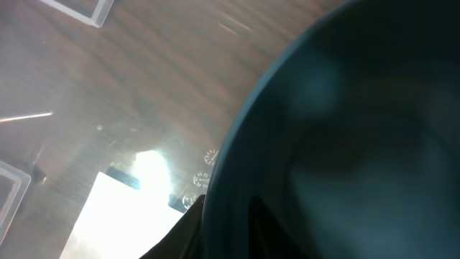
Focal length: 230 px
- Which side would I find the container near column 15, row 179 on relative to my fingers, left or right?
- Pretty sure it's left.
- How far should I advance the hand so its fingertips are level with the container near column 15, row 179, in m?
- The container near column 15, row 179: 0.043 m.
